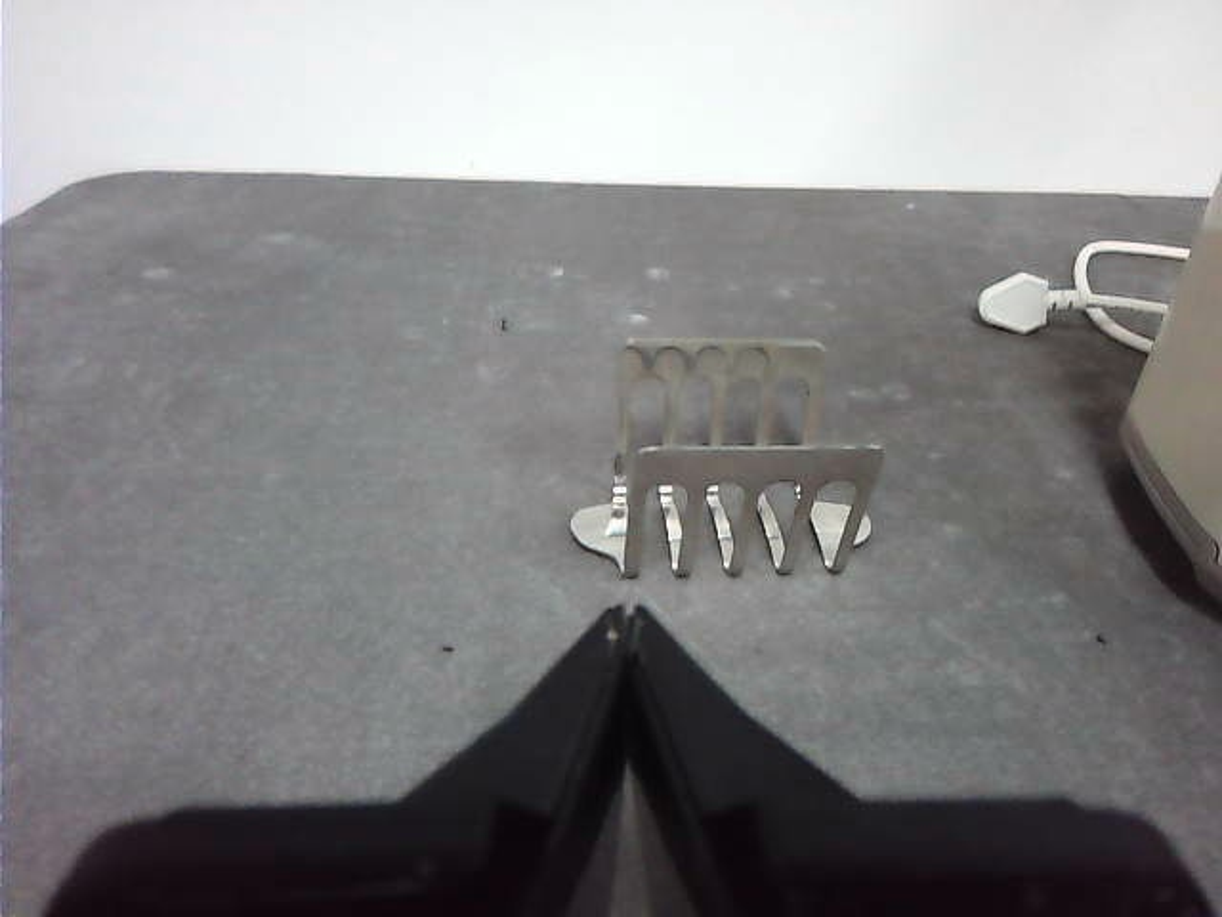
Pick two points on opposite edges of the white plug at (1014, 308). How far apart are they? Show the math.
Actual size ≈ 3.4 cm
Opposite edges: (1014, 274), (1014, 331)
Apparent size = 331 - 274 = 57 px
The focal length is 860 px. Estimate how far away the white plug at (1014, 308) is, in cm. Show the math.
Distance from the camera = focal length * actual size / apparent size = 860 * 3.4 / 57 = 51.3 cm
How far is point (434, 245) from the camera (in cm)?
58.2
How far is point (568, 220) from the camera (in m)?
0.635
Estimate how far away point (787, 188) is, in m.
0.722
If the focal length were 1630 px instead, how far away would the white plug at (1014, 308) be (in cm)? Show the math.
Distance from the camera = focal length * actual size / apparent size = 1630 * 3.4 / 57 = 97.2 cm
